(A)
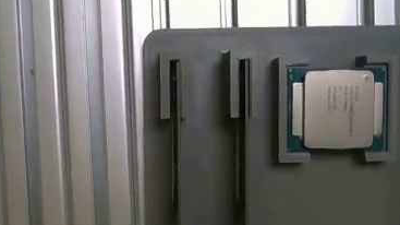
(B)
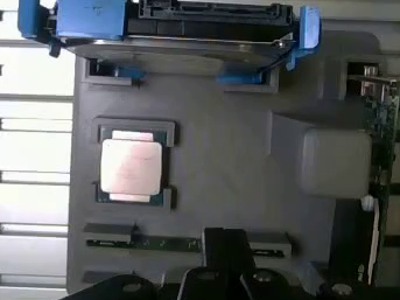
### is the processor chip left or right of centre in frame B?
left

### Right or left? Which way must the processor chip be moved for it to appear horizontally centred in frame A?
left

